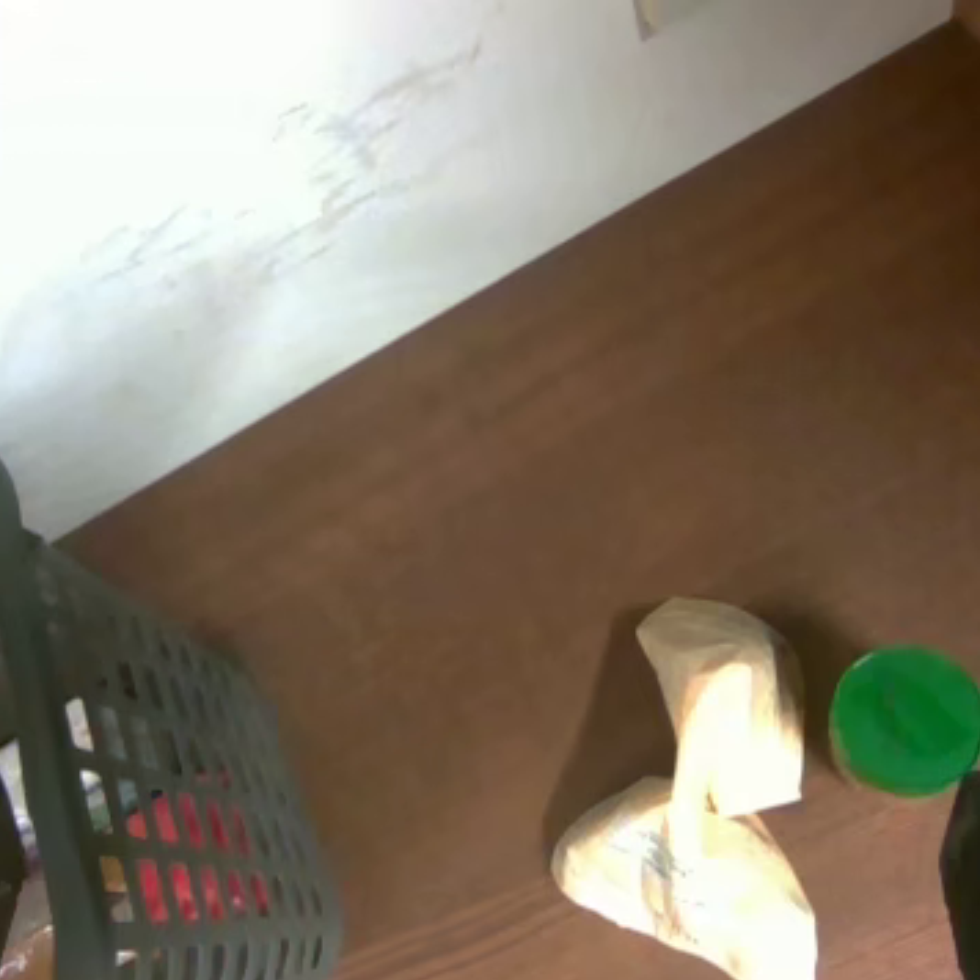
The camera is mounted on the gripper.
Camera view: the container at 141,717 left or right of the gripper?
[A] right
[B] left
B
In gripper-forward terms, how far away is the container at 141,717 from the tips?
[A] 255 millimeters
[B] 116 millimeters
A
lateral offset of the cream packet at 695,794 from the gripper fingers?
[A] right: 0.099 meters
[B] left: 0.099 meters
A
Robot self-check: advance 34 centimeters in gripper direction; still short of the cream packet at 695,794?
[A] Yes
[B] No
B
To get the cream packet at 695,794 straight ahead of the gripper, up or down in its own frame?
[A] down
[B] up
A
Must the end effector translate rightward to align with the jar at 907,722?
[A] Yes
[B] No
A
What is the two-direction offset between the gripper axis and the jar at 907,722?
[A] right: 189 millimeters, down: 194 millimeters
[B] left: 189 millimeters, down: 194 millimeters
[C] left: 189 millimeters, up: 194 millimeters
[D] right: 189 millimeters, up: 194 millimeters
A
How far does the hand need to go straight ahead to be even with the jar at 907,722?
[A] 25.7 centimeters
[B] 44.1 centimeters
A
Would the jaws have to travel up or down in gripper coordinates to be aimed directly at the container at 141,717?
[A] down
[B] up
A
